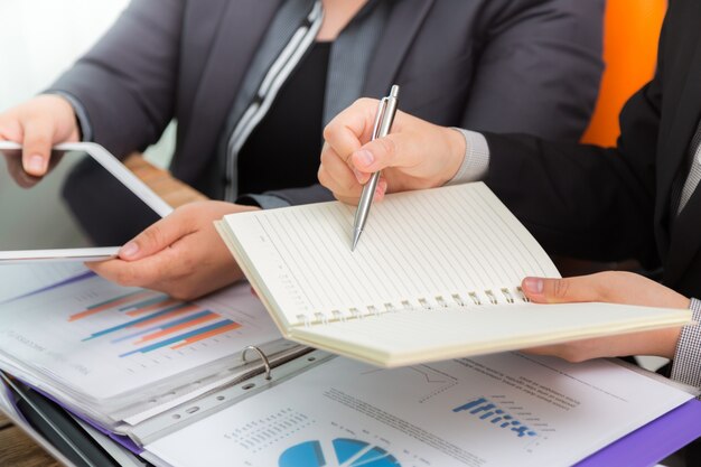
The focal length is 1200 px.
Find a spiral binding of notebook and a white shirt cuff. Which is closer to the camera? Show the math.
Spiral binding of notebook: at (420, 305), depth ~ 69.3 cm
White shirt cuff: at (473, 158), depth ~ 86.9 cm
Compare the depths: 69.3 < 86.9
Closer to the camera: spiral binding of notebook
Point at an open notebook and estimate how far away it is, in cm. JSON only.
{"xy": [414, 280], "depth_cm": 71.0}
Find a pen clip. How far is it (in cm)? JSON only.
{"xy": [380, 117], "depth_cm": 77.3}
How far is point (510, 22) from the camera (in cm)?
109.7
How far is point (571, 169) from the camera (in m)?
0.929
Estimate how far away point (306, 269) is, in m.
0.700
